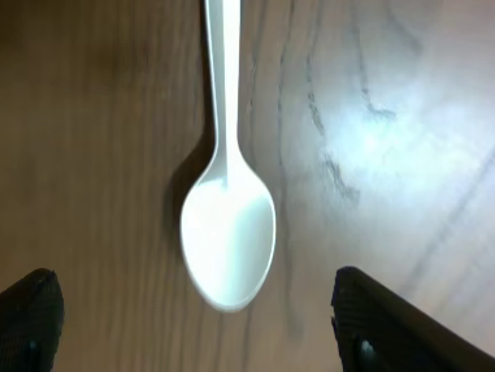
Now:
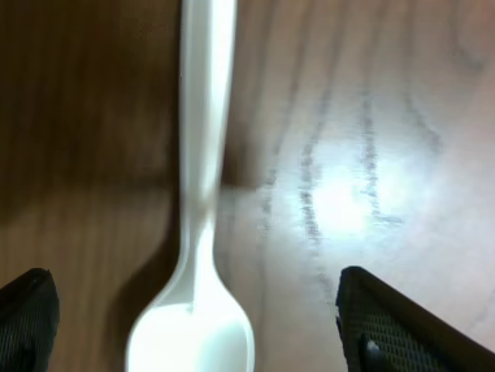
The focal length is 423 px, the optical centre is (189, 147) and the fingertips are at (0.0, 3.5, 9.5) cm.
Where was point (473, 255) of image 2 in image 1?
[459, 140]
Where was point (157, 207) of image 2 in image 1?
[195, 109]
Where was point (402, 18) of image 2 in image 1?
out of view
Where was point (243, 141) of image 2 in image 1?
[255, 53]
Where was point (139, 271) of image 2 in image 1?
[185, 161]
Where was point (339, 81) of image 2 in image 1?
out of view
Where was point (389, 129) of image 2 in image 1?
[373, 35]
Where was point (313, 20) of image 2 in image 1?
out of view
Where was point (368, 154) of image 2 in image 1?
[358, 57]
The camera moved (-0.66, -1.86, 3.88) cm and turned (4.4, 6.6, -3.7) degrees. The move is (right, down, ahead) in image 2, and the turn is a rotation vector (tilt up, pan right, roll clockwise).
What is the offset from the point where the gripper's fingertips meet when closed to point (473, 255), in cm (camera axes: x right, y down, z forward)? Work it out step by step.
Match in image 1: (459, 140)
Lens distortion: small
Without the rotation = (459, 140) rotated by (-4.4, -6.6, 3.7) degrees = (394, 187)
Shift in x = 394 - 473 = -79 px
Pixels from centre = 394 - 189 = 205 px
Depth = (focal length * move right - pixels from centre * move ahead) / shift = (423 * (-0.66) - 205 * 3.88) / (-79) = (-279.18 - 795.4) / (-79) = -1074.58 / (-79) = 13.6 cm
Right of the camera = (x - centre x) * depth / focal length = (473 - 189) * 13.6 / 423 = 9.1 cm
Down from the camera = (y - centre y) * depth / focal length = (255 - 147) * 13.6 / 423 = 3.5 cm
From the fingertips = (right, down, depth) - fingertips = (9.1, 3.5, 13.6) - (0.0, 3.5, 9.5) = (9.1, 0.0, 4.1) cm
Between the fingers? no
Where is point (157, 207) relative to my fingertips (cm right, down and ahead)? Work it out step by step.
Match in image 1: (195, 109)
Lens distortion: small
Without the rotation = (195, 109) rotated by (-4.4, -6.6, 3.7) degrees = (148, 140)
Shift in y = 140 - 207 = -67 px
Pixels from centre = 140 - 147 = -7 px
Depth = (focal length * move down - pixels from centre * move ahead) / shift = (423 * (-1.86) - (-7) * 3.88) / (-67) = (-786.78 - (-27.16)) / (-67) = -759.62 / (-67) = 11.3 cm
Right of the camera = (x - centre x) * depth / focal length = (157 - 189) * 11.3 / 423 = -0.9 cm
Down from the camera = (y - centre y) * depth / focal length = (207 - 147) * 11.3 / 423 = 1.6 cm
From the fingertips = (right, down, depth) - fingertips = (-0.9, 1.6, 11.3) - (0.0, 3.5, 9.5) = (-0.9, -1.9, 1.8) cm
Between the fingers? no
